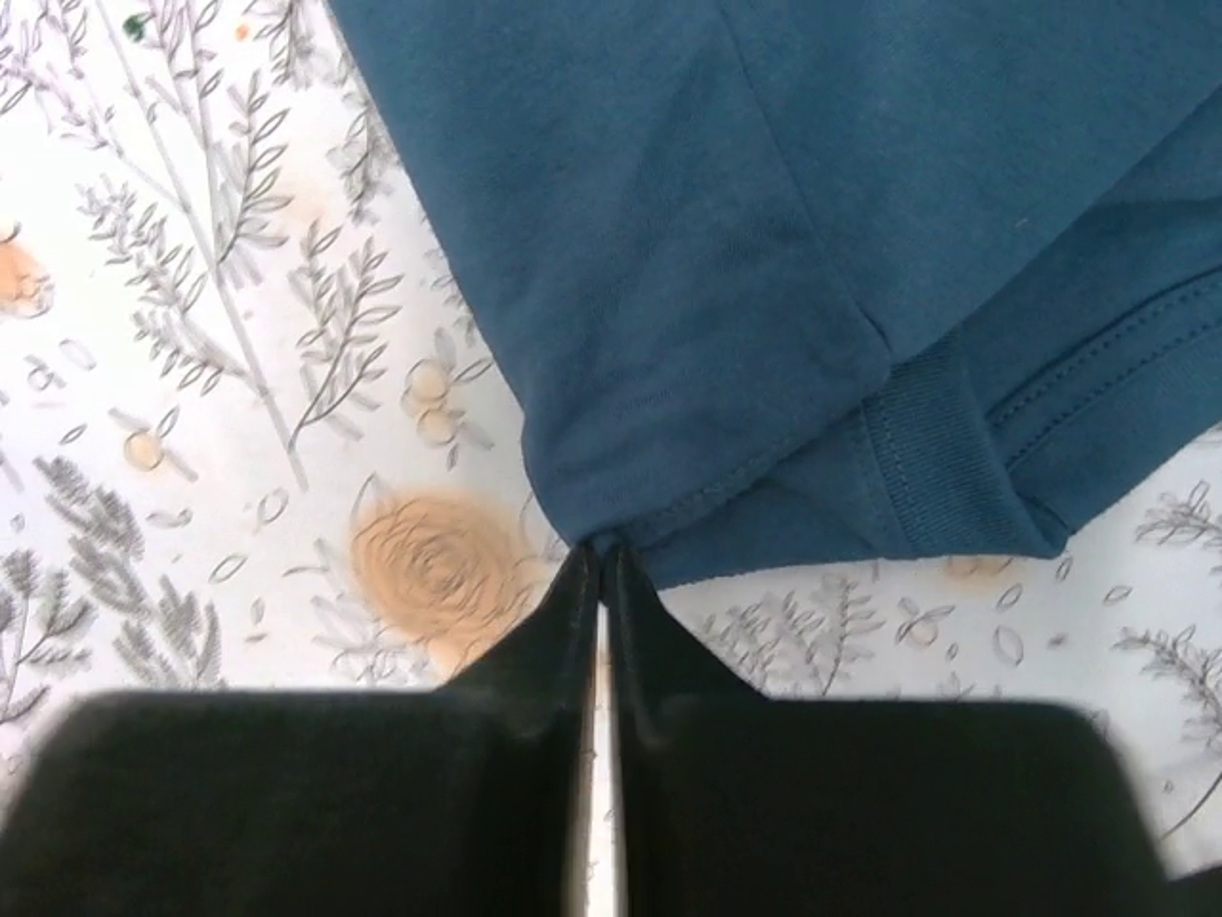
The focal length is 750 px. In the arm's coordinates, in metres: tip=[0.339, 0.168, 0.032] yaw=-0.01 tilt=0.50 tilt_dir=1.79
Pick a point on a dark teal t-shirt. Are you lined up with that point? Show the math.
Dark teal t-shirt: at (833, 281)
Where the gripper would land: (617, 519)
Offset right in the picture ≈ 0.038 m
Offset up in the picture ≈ 0.055 m
Picture right, in the arm's axes = (cos(yaw), sin(yaw)) = (cos(-0.01), sin(-0.01)) = (1.000, -0.010)
Picture up, in the arm's axes = (-sin(yaw), cos(yaw)) = (0.010, 1.000)
Move = offset right * picture right + offset up * picture up = 0.038 * (1.000, -0.010) + 0.055 * (0.010, 1.000) = (0.039, 0.055) m
Goal = tip + move = (0.339, 0.168) + (0.039, 0.055) = (0.378, 0.223) m
Length of the move = sqrt(0.039^2 + 0.055^2) = 0.067 m
Lined up (within 0.02 m)? 0.067 >= 0.02, so no
